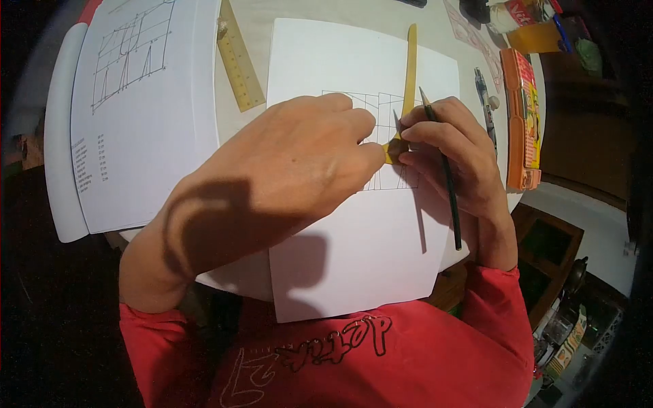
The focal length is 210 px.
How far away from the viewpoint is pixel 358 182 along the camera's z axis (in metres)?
0.114

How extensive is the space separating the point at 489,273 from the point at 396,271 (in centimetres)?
18.1

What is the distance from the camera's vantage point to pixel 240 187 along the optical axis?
0.095 meters

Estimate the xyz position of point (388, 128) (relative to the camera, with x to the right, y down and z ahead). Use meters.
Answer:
(0.065, -0.072, 0.191)

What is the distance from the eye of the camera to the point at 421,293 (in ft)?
0.849

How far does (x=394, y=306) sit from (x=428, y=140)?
216 mm

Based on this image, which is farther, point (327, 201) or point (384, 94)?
point (384, 94)

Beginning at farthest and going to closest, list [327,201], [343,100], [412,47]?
[412,47], [343,100], [327,201]

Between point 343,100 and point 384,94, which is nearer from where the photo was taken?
point 343,100

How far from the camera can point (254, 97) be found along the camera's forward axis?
16.2 cm

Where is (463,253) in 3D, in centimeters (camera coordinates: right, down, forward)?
(21.9, 8.0, 26.3)

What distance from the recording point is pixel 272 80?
0.524 ft

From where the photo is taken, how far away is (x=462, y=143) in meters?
0.131

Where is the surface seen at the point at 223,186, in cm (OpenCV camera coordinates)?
(-4.8, -0.7, 9.3)

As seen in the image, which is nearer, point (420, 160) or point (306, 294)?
point (420, 160)

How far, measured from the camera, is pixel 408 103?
0.612 feet

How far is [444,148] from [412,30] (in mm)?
156

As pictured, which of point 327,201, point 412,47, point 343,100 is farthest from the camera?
point 412,47

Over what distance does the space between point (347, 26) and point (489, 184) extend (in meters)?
0.203

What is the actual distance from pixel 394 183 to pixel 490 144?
0.109 metres

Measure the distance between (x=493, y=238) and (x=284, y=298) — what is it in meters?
0.276

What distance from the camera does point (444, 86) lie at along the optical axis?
7.36 inches

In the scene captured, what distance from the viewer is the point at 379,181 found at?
0.669 feet
